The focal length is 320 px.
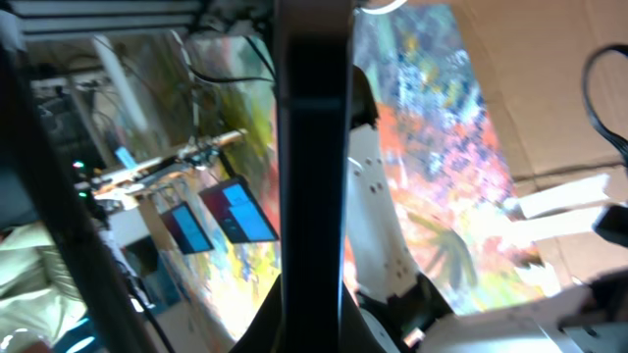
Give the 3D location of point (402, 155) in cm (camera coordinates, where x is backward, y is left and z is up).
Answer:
(-99.1, -27.3, 6.7)

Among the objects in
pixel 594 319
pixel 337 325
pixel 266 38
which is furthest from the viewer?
pixel 266 38

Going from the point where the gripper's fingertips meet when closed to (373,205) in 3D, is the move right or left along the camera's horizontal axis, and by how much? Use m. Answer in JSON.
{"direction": "right", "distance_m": 0.065}

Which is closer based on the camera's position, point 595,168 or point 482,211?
point 595,168

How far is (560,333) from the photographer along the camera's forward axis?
0.206 metres

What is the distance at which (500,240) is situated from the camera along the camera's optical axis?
2.815 feet

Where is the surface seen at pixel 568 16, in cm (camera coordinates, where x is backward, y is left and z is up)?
(-59.9, -48.2, 30.6)

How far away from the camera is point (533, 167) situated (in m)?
0.731

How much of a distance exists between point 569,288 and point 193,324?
13.780 ft

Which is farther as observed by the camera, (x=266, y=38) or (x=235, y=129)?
(x=235, y=129)

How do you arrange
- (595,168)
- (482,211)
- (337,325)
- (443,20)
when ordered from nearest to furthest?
(337,325) → (595,168) → (443,20) → (482,211)

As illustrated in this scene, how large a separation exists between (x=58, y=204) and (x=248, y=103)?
1.385m

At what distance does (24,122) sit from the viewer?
0.194 metres

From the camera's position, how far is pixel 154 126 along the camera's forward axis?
1.770 meters

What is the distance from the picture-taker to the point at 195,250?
2699mm

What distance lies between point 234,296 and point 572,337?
2.733 meters

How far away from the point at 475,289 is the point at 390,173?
1.455ft

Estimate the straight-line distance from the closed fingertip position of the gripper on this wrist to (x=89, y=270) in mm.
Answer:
180

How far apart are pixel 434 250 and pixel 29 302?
1550 millimetres

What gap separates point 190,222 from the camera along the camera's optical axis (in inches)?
101.48

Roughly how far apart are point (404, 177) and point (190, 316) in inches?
144.22

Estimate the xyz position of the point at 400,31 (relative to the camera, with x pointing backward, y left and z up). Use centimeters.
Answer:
(-85.2, -23.1, 39.0)

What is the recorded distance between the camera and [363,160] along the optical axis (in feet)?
1.109

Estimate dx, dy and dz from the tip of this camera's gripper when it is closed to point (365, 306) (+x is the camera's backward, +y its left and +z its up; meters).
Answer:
(-0.275, -0.060, -0.117)

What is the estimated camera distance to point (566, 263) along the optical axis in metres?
0.758

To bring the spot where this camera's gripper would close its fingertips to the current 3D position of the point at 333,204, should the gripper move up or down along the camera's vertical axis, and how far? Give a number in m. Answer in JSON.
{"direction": "up", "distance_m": 0.029}

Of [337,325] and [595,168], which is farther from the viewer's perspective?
[595,168]
